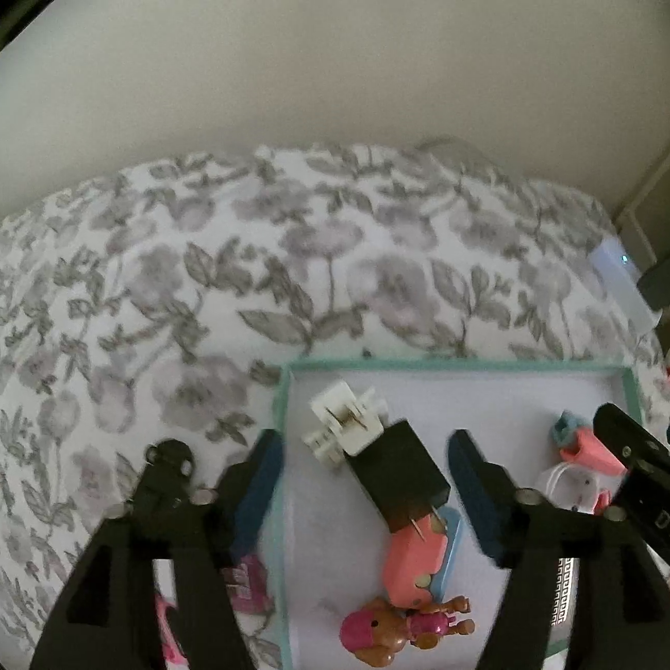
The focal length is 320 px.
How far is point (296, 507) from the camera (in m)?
0.18
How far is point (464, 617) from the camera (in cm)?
15.9
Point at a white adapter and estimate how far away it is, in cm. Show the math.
Position in the image: (344, 423)
Opposite edges: (308, 446), (374, 396)
Size in the image = sqrt((374 - 308)**2 + (446 - 396)**2) = 83 px
True size ~ 4.6 cm
Distance = focal length * true size / size in the image = 320 * 4.6 / 83 = 17.7 cm
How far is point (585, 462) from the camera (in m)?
0.18
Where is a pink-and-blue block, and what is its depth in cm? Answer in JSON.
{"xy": [415, 562], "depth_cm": 15.6}
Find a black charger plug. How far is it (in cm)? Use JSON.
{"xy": [397, 477], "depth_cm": 16.4}
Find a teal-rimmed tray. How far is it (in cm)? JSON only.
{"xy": [446, 365], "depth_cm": 20.0}
